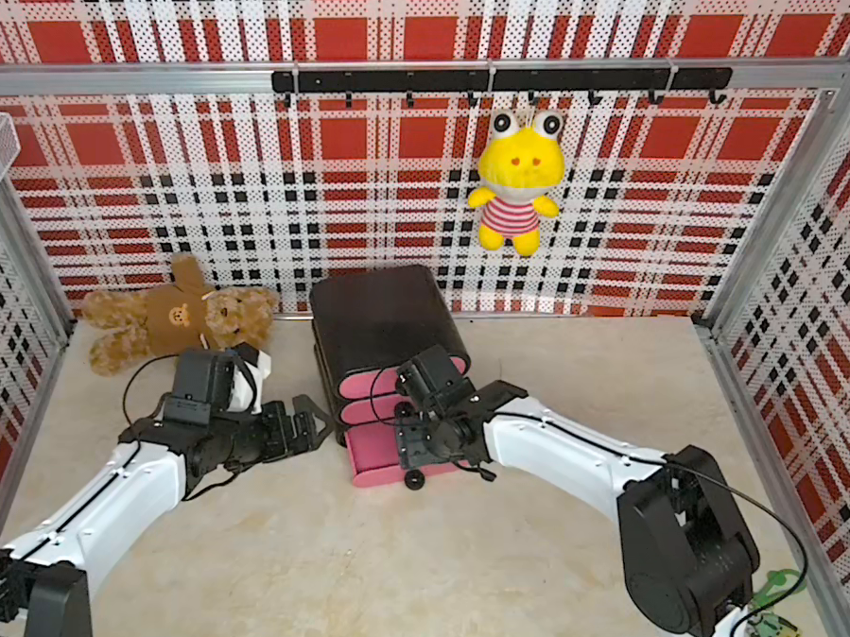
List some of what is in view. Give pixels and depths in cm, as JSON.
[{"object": "black hook rail", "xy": [410, 88], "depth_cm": 90.0}, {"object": "yellow frog plush toy", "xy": [520, 159], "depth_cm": 93.0}]
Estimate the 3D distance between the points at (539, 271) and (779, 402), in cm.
44.2
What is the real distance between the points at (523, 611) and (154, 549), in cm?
51.3
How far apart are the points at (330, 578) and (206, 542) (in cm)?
19.0
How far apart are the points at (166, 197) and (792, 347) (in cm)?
100.9
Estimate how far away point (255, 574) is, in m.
0.940
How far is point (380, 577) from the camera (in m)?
0.936
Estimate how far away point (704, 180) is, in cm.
107.1
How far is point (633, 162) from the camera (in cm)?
104.8
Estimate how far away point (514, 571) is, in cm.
94.2
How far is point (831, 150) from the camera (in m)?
0.981
